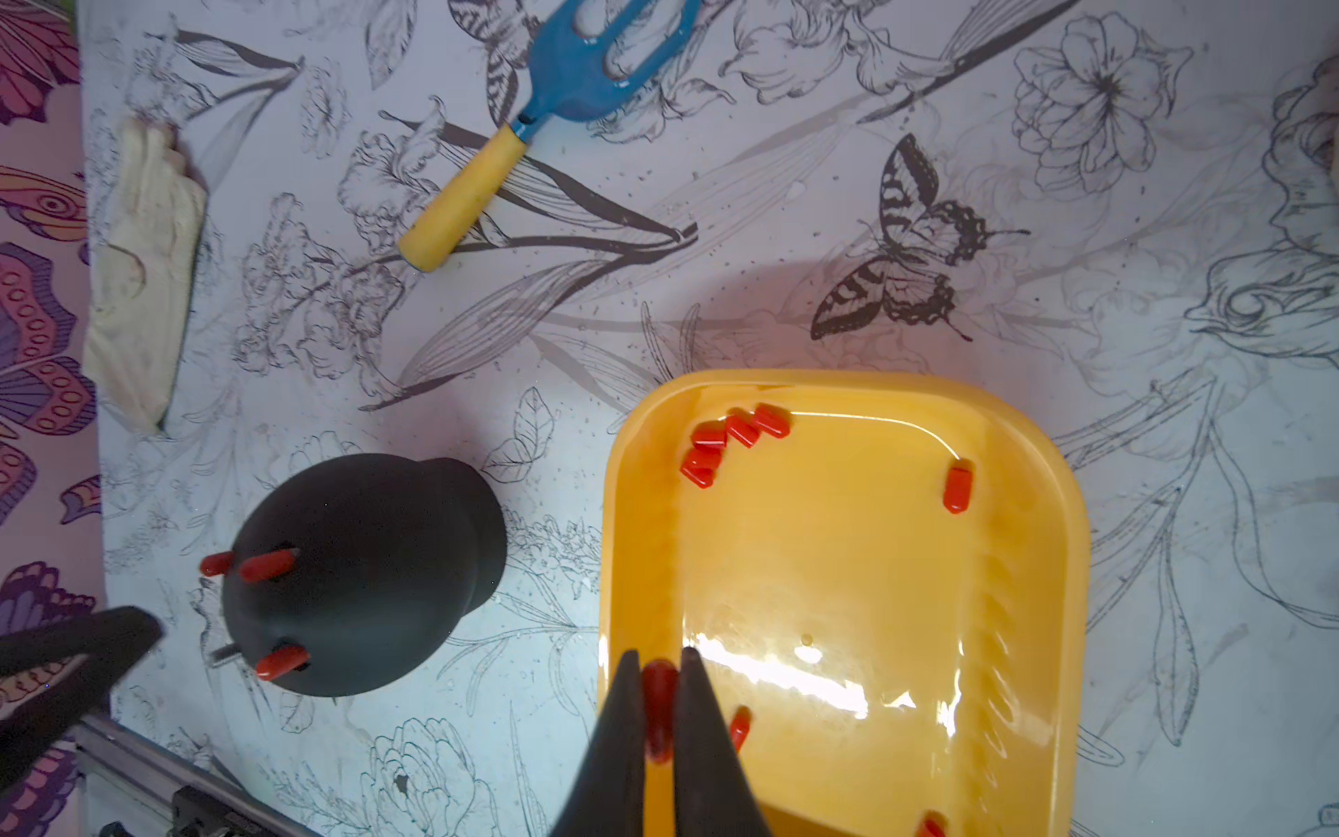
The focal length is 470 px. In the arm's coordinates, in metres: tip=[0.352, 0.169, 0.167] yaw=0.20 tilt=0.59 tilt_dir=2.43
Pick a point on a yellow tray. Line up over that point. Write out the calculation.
Yellow tray: pixel (820, 550)
Spot straight below the gripper: (777, 516)
Gap right in the image ~ 0.021 m
Gap up in the image ~ -0.014 m
Image right, in the arm's axes = (cos(yaw), sin(yaw)) = (cos(0.20), sin(0.20)) = (0.980, 0.199)
Image up, in the arm's axes = (-sin(yaw), cos(yaw)) = (-0.199, 0.980)
Move = gap right * image right + gap up * image up = 0.021 * (0.980, 0.199) + (-0.014) * (-0.199, 0.980) = (0.023, -0.010) m
New position = tip + move = (0.352, 0.169) + (0.023, -0.010) = (0.375, 0.159) m
Distance to move = sqrt(0.023**2 + (-0.010)**2) = 0.025 m
Lined up before moving (within 0.02 m)? 0.025 >= 0.02, so no
